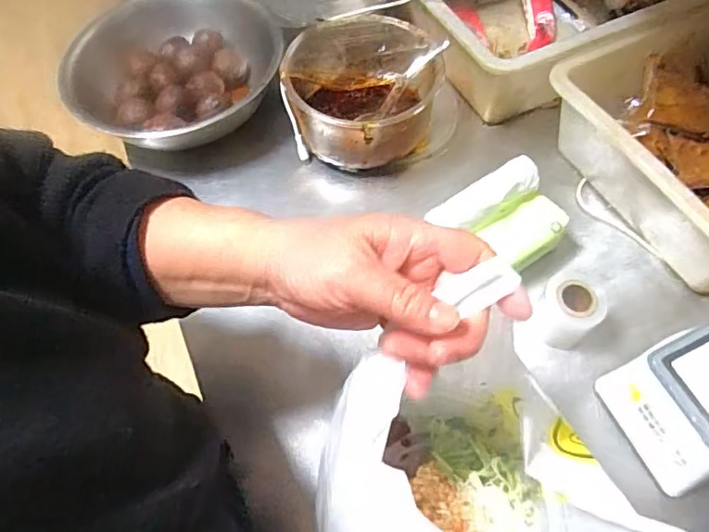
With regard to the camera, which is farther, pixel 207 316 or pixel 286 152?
pixel 286 152

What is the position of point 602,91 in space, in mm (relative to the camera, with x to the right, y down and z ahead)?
(285, -203, 632)

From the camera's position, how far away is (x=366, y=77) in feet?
2.114

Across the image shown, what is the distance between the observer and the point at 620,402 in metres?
0.507

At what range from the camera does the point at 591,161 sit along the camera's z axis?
60.4 centimetres

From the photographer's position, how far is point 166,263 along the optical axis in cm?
32.1

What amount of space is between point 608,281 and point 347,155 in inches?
11.90

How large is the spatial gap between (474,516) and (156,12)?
683 mm

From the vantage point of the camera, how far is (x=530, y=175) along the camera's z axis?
54.2 centimetres

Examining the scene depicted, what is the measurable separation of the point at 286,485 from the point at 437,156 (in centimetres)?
39.1

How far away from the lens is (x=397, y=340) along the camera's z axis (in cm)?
28.6

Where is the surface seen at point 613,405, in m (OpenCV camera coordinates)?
(0.223, 0.117, 0.514)

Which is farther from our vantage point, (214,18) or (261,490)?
(214,18)

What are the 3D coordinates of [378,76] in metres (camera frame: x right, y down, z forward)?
(0.028, -0.226, 0.643)

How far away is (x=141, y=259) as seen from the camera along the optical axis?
1.065 ft

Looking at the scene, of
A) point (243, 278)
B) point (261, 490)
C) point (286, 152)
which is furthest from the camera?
point (286, 152)

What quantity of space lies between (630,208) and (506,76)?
194mm

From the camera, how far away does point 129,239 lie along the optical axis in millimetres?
321

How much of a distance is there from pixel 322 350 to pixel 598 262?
0.299 m

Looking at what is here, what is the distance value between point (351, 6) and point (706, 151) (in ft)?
1.404

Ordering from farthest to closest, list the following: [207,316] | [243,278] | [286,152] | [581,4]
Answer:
[581,4] → [286,152] → [207,316] → [243,278]

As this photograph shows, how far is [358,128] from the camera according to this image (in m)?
0.576

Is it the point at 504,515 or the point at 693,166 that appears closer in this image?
the point at 504,515
